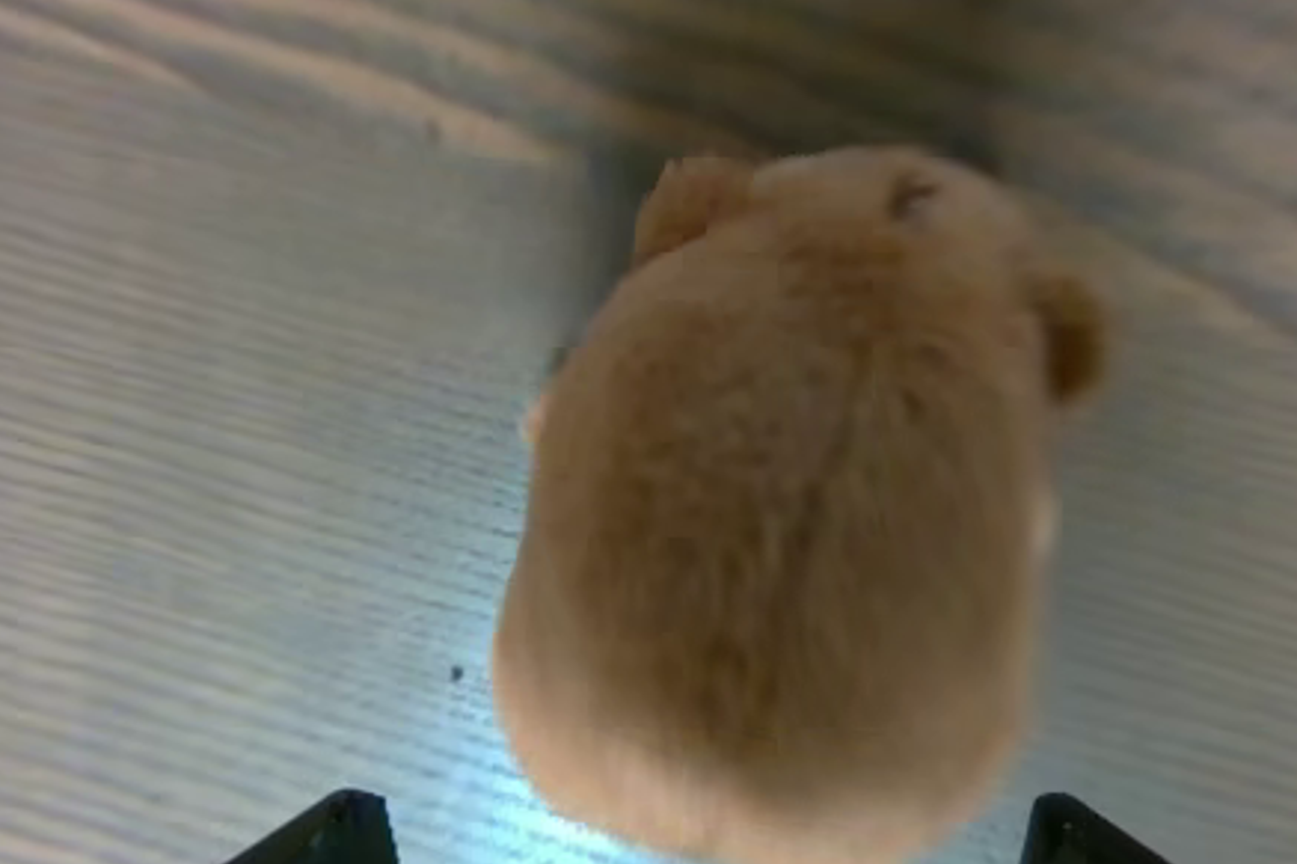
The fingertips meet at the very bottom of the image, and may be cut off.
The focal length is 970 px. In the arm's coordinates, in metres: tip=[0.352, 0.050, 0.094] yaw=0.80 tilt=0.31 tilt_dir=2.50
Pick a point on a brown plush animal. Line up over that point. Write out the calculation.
Brown plush animal: pixel (773, 619)
Going straight down, the gripper lands at: (690, 758)
Error right in the picture ~ 0.009 m
Error up in the picture ~ 0.018 m
Picture right, in the arm's axes = (cos(yaw), sin(yaw)) = (cos(0.80), sin(0.80)) = (0.697, 0.717)
Picture up, in the arm's axes = (-sin(yaw), cos(yaw)) = (-0.717, 0.697)
Move = error right * picture right + error up * picture up = 0.009 * (0.697, 0.717) + 0.018 * (-0.717, 0.697) = (-0.007, 0.019) m
Target = tip + move = (0.352, 0.050) + (-0.007, 0.019) = (0.345, 0.069) m
Distance to move = sqrt((-0.007)**2 + 0.019**2) = 0.02025 m
Lined up before moving (within 0.02 m)? 0.02025 >= 0.02, so no
